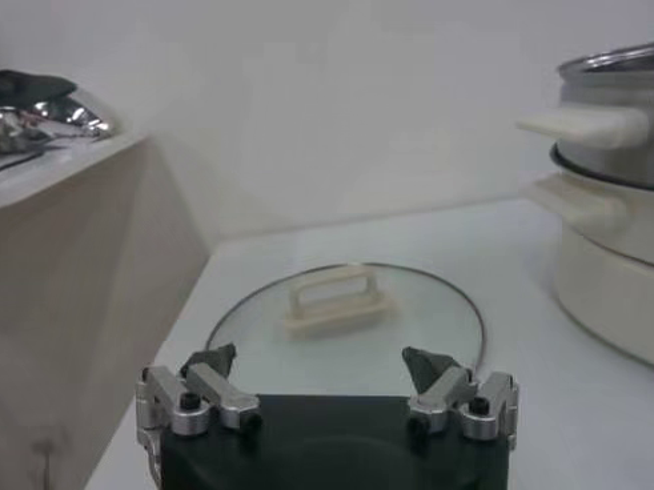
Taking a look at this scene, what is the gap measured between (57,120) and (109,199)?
154 mm

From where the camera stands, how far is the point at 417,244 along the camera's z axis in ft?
2.009

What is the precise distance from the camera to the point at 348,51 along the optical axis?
0.621 m

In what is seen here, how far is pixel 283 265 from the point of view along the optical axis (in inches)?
24.17

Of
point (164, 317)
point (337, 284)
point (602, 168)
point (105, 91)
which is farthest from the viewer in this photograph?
point (164, 317)

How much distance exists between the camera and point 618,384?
0.343m

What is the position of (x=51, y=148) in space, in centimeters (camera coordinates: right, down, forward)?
(-36.3, -12.7, 55.5)

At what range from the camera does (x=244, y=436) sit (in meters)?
0.139

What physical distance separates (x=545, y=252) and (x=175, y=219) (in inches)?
21.71

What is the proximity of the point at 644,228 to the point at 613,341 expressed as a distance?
0.106 meters

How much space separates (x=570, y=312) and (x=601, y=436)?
0.131 meters

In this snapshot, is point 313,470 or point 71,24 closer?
point 313,470

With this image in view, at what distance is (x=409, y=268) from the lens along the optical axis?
54.9 centimetres

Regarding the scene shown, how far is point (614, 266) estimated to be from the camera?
346 millimetres

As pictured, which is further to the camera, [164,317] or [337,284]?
[164,317]

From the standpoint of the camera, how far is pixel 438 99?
0.649 m

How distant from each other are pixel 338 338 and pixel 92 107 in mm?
479

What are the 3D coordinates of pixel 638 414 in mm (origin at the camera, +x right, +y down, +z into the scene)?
(220, 120, 317)

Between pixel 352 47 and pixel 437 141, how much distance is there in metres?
0.188

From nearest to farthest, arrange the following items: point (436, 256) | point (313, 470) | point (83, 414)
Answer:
point (313, 470)
point (436, 256)
point (83, 414)

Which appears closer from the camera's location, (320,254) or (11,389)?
(320,254)

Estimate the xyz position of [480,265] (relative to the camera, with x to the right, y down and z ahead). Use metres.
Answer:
(0.183, 0.025, 0.534)

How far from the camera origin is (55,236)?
2.401 feet
